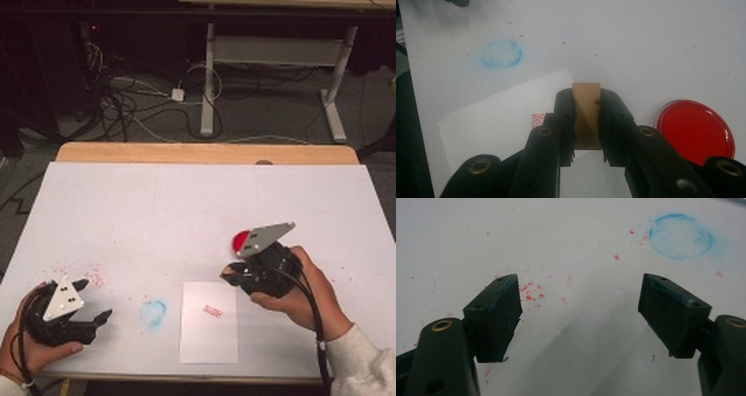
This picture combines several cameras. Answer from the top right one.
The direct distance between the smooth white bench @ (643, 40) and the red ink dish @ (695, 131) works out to 5 in.
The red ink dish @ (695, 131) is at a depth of 7 in.
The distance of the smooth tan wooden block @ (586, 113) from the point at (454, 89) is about 7 in.
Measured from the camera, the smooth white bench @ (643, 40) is 10 in away.
